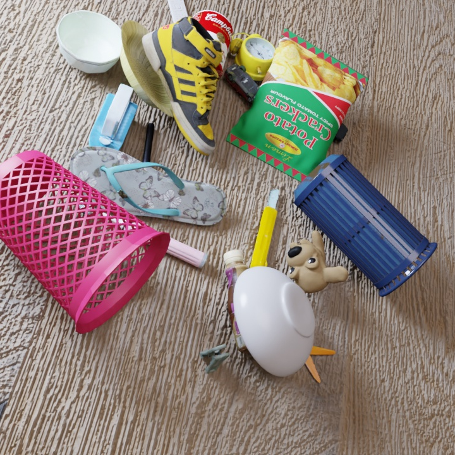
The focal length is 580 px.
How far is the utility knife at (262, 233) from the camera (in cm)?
104.4
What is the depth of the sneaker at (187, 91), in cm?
102.8
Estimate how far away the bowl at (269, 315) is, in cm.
89.8
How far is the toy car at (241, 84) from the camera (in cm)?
115.7
